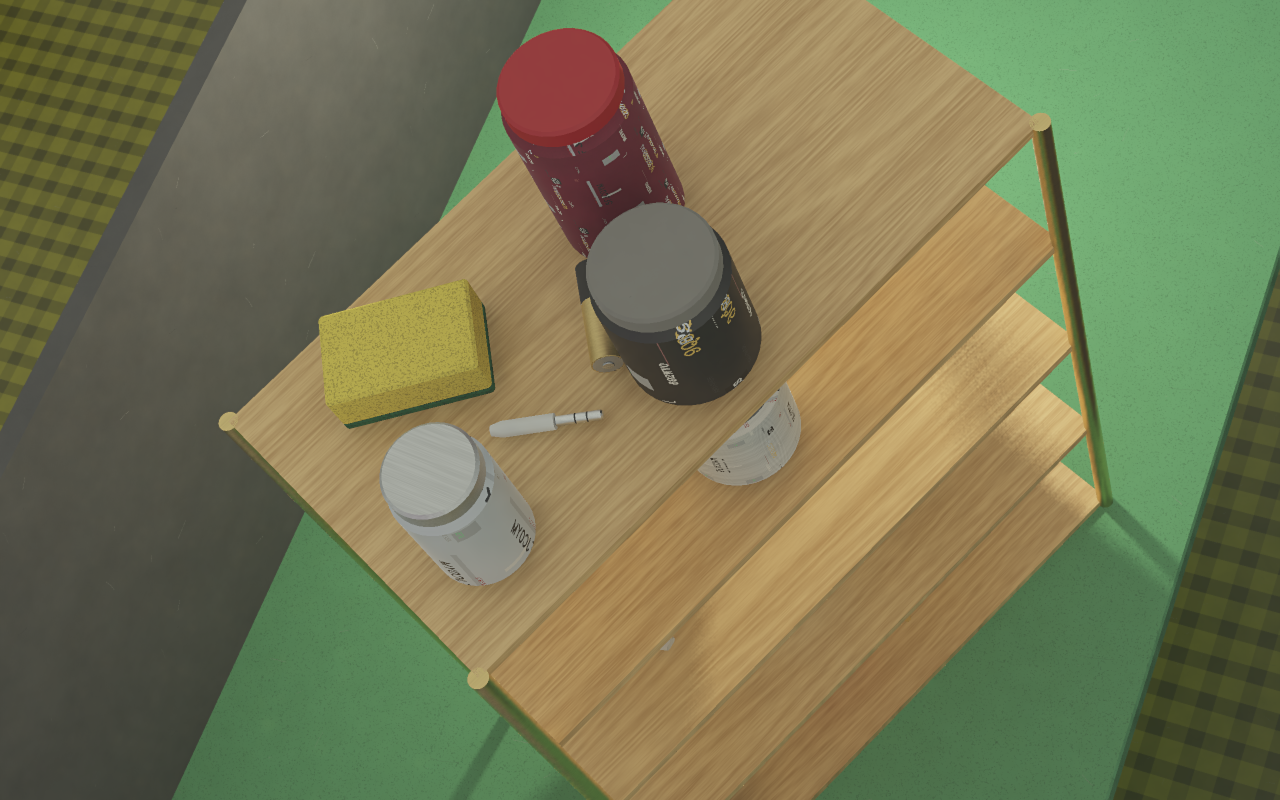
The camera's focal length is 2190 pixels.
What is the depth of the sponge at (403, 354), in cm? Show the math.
Actual size ≈ 10.3 cm
Edge pixels: (323, 375), (487, 333)
Apparent size = √((487 - 323)² + (375 - 333)²) = 169 px
Depth = focal length · actual size / apparent size = 2190 · 10.3 / 169 = 133.5 cm
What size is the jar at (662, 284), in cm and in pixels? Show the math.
Actual size ≈ 12.7 cm
Edge pixels: (626, 211), (719, 397)
Apparent size = √((719 - 626)² + (397 - 211)²) = 208 px
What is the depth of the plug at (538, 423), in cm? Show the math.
Actual size ≈ 7.0 cm
Edge pixels: (490, 431), (603, 414)
Apparent size = √((603 - 490)² + (431 - 414)²) = 114 px
Depth = focal length · actual size / apparent size = 2190 · 7.0 / 114 = 134.5 cm
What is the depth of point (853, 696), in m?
1.820
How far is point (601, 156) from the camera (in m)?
1.248
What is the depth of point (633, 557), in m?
1.434
